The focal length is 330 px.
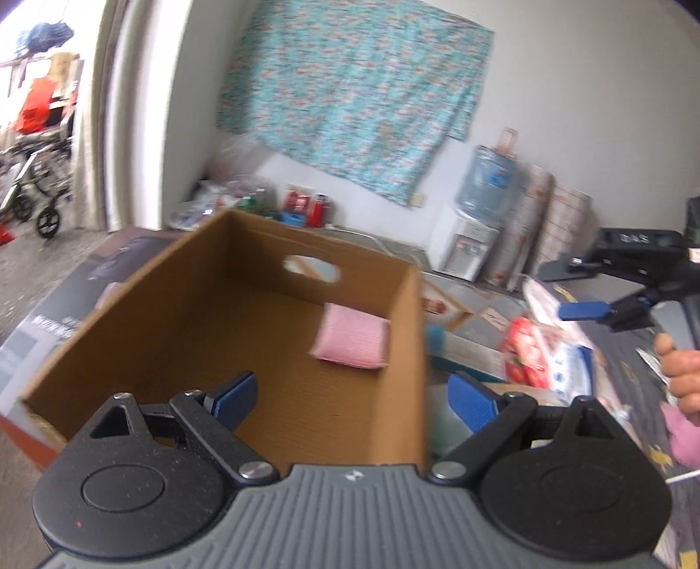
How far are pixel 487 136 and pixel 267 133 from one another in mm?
1171

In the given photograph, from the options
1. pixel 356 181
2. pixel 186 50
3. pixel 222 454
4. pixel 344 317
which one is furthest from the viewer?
pixel 356 181

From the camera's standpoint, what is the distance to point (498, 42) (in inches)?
47.37

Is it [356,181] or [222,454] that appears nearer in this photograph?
[222,454]

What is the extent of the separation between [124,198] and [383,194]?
1322 mm

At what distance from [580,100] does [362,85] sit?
127.2 cm

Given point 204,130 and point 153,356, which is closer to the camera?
point 153,356

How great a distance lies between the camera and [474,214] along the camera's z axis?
5.090 ft

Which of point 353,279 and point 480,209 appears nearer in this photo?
point 353,279

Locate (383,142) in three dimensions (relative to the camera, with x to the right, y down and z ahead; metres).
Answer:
(0.149, -0.806, 1.560)

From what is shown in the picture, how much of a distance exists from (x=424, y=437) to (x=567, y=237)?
1.81m

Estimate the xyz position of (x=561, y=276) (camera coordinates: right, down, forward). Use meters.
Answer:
(0.172, -0.017, 0.234)

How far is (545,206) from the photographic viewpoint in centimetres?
156.4

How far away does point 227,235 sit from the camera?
1.410 ft

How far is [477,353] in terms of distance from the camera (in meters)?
0.46

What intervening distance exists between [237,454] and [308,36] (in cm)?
180.0

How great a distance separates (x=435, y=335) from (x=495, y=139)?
4.982 feet

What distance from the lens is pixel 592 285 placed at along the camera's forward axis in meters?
1.88

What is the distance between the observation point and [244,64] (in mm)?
1312

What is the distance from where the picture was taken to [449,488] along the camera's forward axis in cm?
5.3

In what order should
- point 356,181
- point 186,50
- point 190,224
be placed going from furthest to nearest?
point 356,181
point 190,224
point 186,50

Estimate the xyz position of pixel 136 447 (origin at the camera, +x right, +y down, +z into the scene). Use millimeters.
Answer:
(-49, 34, 56)

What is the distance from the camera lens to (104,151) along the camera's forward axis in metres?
1.01
